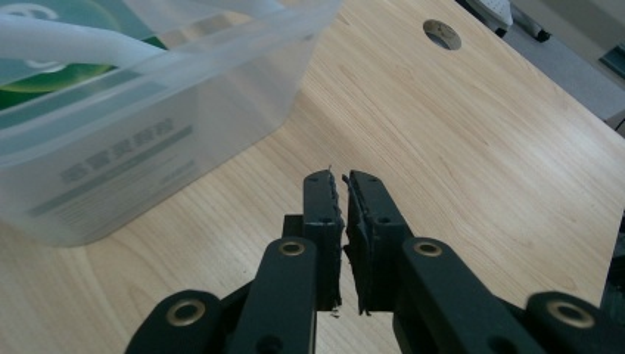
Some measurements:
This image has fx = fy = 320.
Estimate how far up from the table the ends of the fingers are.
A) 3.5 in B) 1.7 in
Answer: A) 3.5 in
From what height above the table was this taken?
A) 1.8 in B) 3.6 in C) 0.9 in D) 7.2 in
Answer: D) 7.2 in
